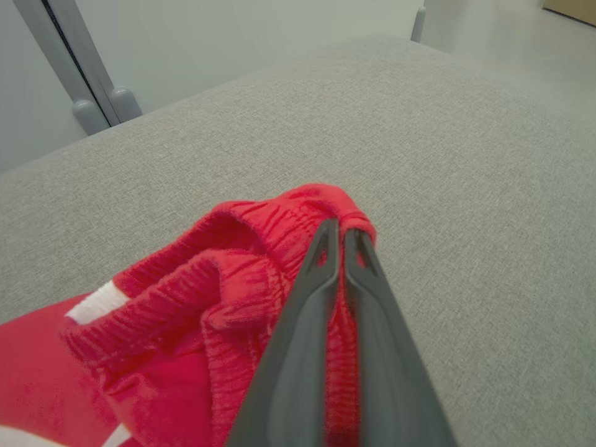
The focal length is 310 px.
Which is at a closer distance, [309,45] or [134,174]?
[134,174]

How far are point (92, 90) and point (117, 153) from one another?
1.303ft

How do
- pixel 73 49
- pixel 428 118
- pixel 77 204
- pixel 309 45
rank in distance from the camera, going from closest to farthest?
1. pixel 77 204
2. pixel 428 118
3. pixel 73 49
4. pixel 309 45

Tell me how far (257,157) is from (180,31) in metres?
0.489

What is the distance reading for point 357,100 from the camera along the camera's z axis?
1.111ft

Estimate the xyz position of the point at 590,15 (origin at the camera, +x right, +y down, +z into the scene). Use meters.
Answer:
(1.877, -1.347, 1.629)

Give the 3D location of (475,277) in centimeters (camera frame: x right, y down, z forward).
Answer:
(13.0, 4.0, 20.9)

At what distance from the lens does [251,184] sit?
0.254 metres

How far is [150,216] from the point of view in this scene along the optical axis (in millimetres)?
235

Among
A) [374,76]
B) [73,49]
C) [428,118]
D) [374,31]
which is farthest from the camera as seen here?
[374,31]

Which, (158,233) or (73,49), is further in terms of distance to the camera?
(73,49)

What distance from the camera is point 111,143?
30.2 centimetres

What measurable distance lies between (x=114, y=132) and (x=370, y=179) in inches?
10.26

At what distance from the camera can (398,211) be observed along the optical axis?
24.0 cm

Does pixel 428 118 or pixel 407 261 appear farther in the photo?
pixel 428 118

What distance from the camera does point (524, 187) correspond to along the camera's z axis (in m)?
0.264

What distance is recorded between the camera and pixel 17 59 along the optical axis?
475 millimetres

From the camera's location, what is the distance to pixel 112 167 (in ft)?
0.898

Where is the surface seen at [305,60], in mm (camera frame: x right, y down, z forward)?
(11, -228, 415)

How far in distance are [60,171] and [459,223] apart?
34.5 cm

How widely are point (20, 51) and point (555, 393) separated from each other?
2.479 ft

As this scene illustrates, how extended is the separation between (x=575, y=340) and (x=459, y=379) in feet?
0.334

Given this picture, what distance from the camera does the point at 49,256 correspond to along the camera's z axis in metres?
0.216
